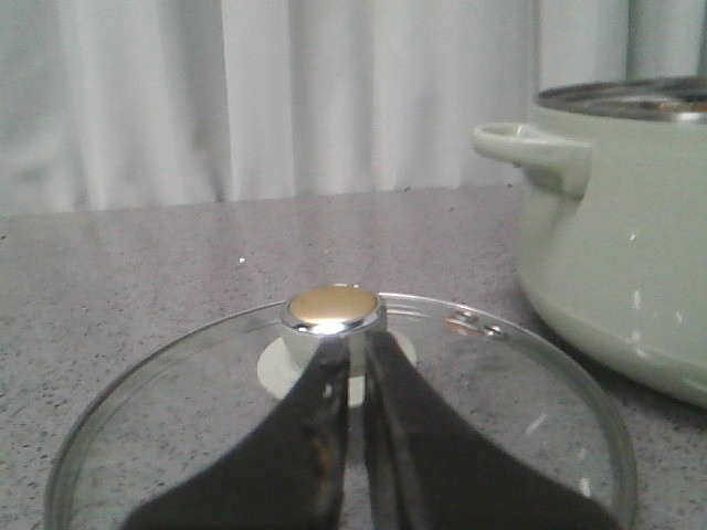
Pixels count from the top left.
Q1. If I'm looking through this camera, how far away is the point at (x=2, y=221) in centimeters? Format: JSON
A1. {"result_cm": 65.0}

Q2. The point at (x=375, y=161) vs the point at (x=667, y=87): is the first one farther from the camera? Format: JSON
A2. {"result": true}

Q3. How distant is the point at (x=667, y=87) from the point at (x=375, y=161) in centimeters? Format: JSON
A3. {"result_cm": 36.4}

